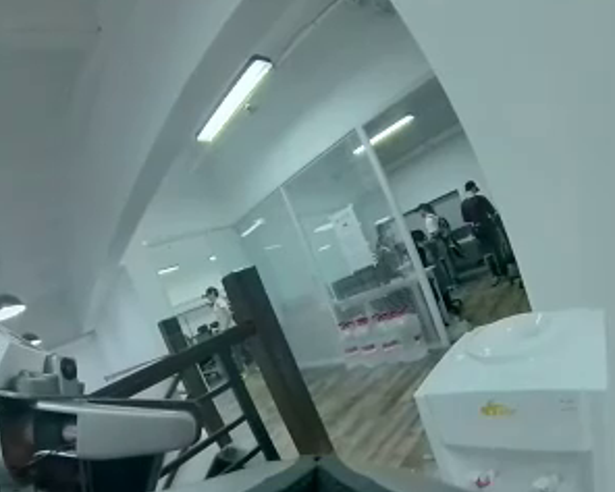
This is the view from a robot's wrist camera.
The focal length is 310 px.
Given 2 meters, is pixel column 383, row 239 nearer the camera than that? Answer yes or no.
No

What's the camera's distance to pixel column 570, row 449 (m)?
0.27

need distance pixel column 69, row 341 to pixel column 348, row 356
Give it in m.
4.03

I need the actual distance from pixel column 437, row 65 to pixel column 570, row 449, not the on-screen one. Give it in m.
0.85

